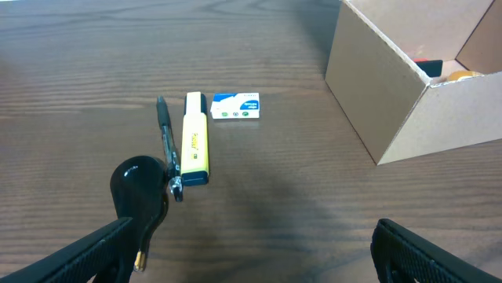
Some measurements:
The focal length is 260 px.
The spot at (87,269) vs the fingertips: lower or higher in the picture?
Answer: Lower.
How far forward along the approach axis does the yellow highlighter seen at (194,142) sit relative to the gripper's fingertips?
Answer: Approximately 15.3 centimetres.
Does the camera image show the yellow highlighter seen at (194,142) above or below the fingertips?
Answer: Above.
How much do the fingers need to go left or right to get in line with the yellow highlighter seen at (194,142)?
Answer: Left: 5.7 centimetres.
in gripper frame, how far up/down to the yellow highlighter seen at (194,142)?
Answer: Down: 3.8 centimetres.
